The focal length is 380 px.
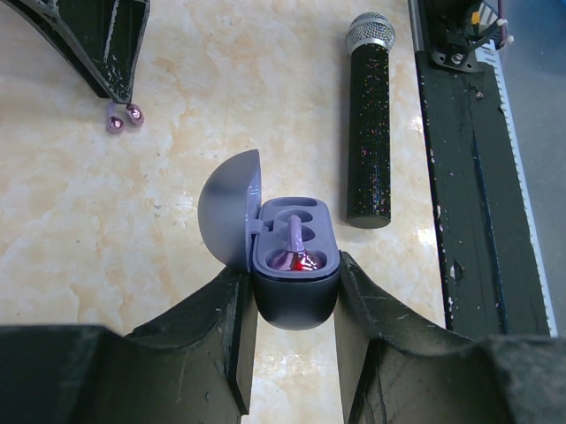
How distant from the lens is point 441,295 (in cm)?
35.8

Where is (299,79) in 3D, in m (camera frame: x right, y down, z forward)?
(0.017, -0.137, 0.392)

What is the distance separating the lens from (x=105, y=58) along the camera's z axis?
0.278m

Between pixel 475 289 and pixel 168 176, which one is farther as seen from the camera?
pixel 475 289

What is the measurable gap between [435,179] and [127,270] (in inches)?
12.18

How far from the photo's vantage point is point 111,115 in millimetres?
318

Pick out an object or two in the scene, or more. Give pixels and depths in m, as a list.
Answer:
- charging case (295, 301): 0.110 m

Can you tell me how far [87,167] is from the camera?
0.302 meters

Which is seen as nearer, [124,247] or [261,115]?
[124,247]

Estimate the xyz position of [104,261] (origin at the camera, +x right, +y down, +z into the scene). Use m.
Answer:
(-0.131, 0.037, 0.283)

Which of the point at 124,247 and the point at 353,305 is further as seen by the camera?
the point at 124,247

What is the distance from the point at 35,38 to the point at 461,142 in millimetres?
428

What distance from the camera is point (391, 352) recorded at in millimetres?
61

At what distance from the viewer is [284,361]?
0.297 m

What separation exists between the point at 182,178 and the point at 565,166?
0.462 meters

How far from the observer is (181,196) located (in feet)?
1.037

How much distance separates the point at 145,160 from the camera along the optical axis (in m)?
0.317

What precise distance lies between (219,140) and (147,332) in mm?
286
